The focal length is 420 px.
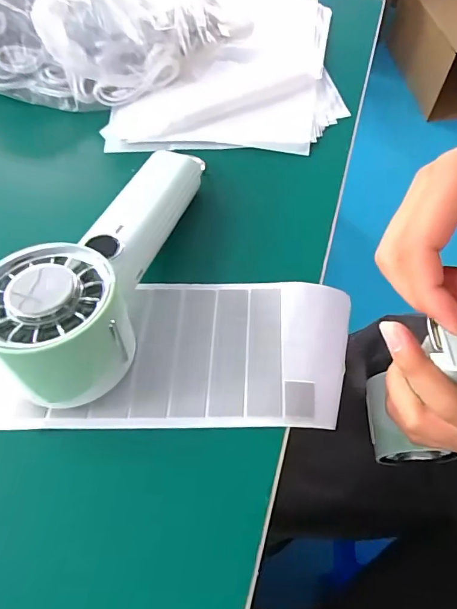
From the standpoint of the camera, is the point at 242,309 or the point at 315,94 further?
the point at 315,94

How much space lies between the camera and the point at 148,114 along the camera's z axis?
34.7cm

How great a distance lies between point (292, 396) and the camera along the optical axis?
243 mm

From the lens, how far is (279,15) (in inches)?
16.75

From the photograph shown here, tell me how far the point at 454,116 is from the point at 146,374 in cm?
162.0

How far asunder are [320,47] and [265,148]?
0.523 ft

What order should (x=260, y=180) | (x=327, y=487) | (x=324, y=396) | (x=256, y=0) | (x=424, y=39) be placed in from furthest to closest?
(x=424, y=39) → (x=256, y=0) → (x=327, y=487) → (x=260, y=180) → (x=324, y=396)

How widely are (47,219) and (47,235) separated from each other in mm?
13

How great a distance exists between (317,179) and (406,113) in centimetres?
132.9

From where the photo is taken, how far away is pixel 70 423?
245mm

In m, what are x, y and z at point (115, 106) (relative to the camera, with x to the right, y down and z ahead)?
(-0.096, -0.175, 0.361)

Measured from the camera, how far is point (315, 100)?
1.165 ft

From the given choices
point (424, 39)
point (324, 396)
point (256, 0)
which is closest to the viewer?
point (324, 396)

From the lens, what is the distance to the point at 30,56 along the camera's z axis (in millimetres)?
349

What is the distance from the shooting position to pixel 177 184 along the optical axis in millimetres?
282

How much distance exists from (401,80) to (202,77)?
1299 millimetres

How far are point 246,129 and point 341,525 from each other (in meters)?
0.352

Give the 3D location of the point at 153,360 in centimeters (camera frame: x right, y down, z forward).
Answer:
(-4.2, 3.0, 25.9)

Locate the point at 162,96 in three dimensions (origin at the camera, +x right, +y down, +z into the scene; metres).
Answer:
(-0.055, -0.184, 0.357)

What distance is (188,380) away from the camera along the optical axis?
0.831 ft

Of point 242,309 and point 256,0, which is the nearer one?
point 242,309

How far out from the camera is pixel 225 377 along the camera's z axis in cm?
25.1

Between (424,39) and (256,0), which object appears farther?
(424,39)
